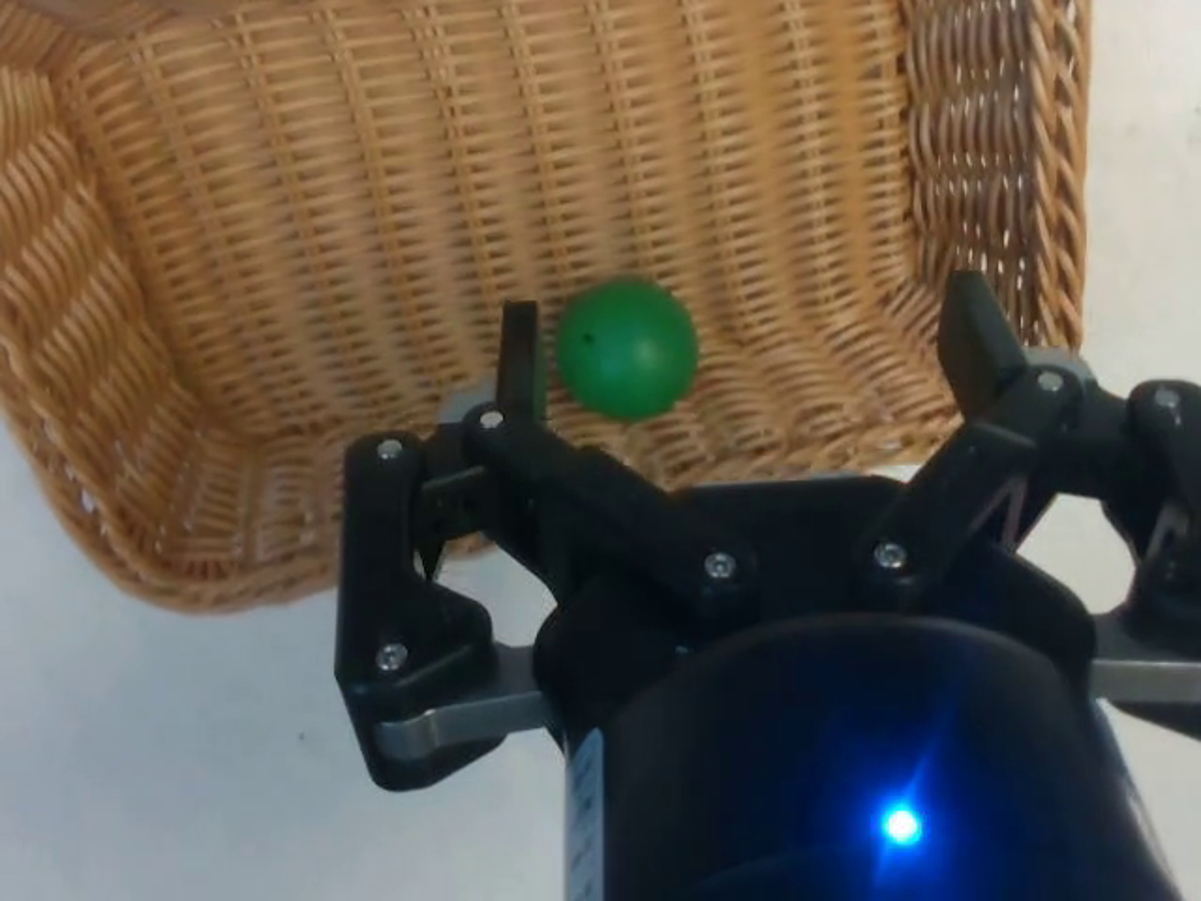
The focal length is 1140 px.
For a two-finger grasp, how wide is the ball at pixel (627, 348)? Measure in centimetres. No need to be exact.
4 cm
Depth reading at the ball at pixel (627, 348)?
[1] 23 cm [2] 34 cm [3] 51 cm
[2] 34 cm
